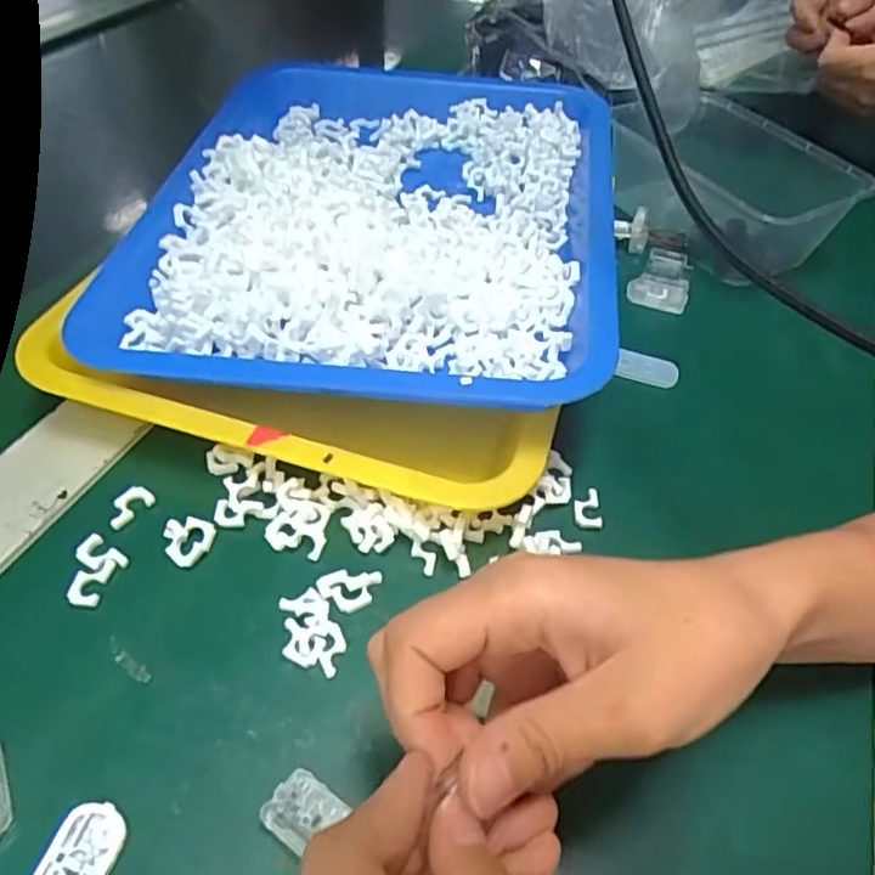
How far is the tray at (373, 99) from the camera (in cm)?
42.1
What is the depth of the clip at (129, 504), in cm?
31.0
